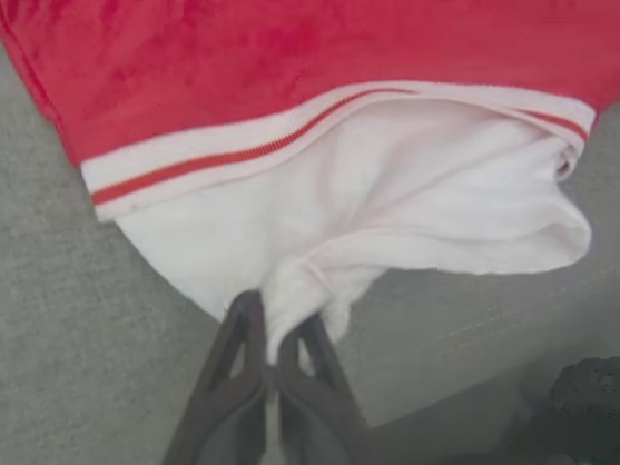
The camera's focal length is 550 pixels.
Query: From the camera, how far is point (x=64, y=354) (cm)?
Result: 15.6 centimetres
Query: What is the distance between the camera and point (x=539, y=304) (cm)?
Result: 24.6 centimetres
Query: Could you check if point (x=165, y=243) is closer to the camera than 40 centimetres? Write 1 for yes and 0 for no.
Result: 1
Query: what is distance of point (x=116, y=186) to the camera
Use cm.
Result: 15.8 centimetres
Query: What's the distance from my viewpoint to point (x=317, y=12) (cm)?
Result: 19.2 centimetres
